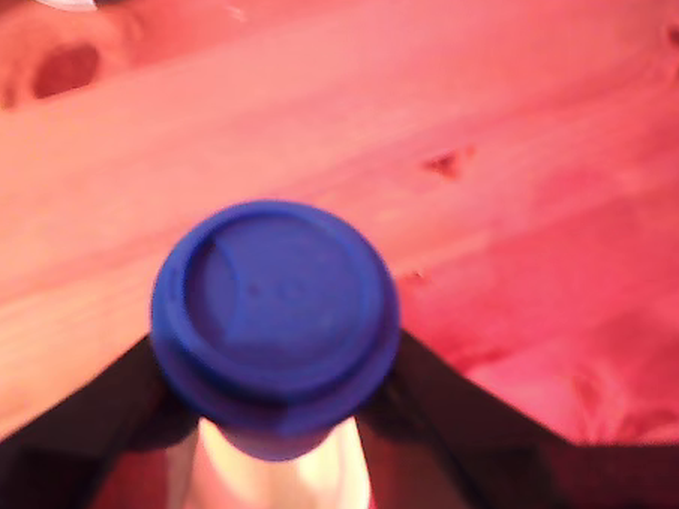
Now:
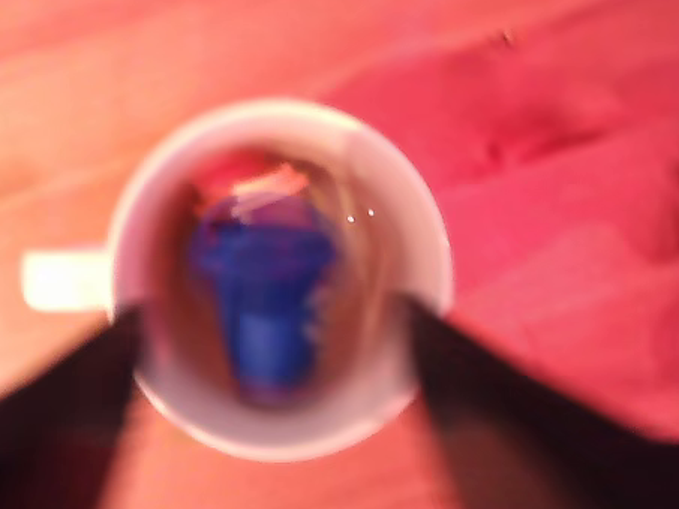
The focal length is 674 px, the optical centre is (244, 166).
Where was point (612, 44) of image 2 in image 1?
[503, 279]
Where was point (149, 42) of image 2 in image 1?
[132, 283]
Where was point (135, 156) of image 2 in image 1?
hidden
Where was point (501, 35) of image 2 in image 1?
[414, 272]
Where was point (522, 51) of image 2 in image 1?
[432, 285]
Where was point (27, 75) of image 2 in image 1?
[30, 313]
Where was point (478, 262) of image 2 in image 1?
hidden
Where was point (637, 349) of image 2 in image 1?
out of view
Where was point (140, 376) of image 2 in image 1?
on the gripper
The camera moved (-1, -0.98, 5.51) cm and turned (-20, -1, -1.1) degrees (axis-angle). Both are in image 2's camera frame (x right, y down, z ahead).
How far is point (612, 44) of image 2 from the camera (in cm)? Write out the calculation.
In image 1: (503, 279)
Lens distortion: small
With the camera's turn undone = (503, 279) rotated by (20, 1, 1.1) degrees = (517, 46)
Parallax in x = 517 - 612 = -95 px
Pixels from centre = 517 - 244 = 273 px
Depth = (focal length × move right - pixels from centre × move ahead) / parallax = (674 × (-1) - 273 × 5.51) / (-95) = (-674 - 1504.23) / (-95) = -2178.23 / (-95) = 22.9 cm
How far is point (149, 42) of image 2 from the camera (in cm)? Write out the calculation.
In image 1: (132, 283)
Lens distortion: small
With the camera's turn undone = (132, 283) rotated by (20, 1, 1.1) degrees = (144, 43)
Parallax in x = 144 - 149 = -5 px, too small to triangulate
Depth ≈ 23.6 cm
